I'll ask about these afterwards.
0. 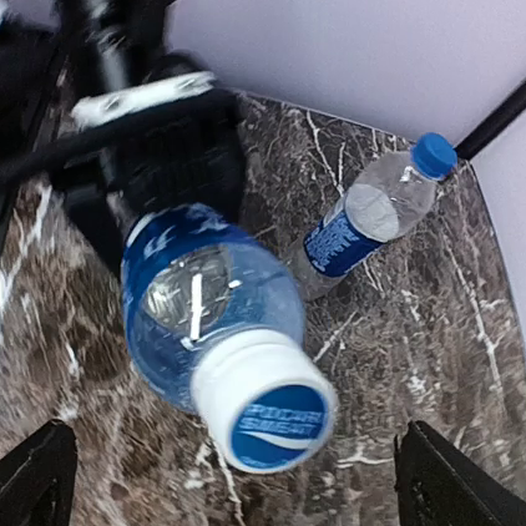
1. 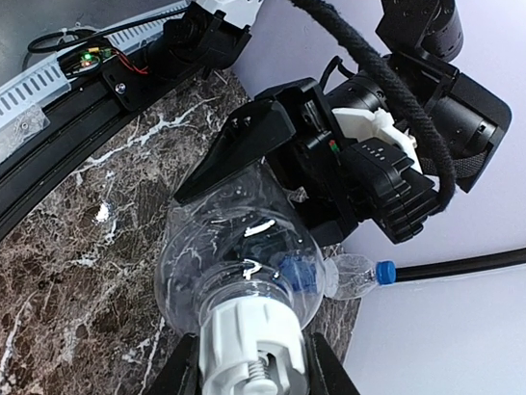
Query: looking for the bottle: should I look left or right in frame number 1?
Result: right
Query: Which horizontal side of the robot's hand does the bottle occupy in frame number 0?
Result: right
